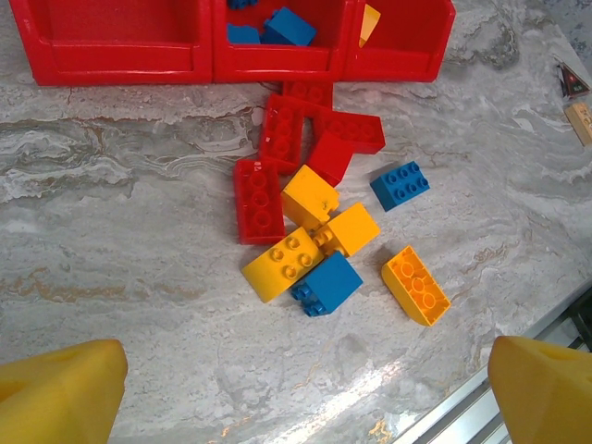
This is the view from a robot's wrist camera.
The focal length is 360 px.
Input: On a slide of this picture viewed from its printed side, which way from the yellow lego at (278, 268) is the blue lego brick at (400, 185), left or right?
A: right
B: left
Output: A: right
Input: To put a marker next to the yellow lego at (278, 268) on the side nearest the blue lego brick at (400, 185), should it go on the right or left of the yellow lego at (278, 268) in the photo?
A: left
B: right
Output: B: right
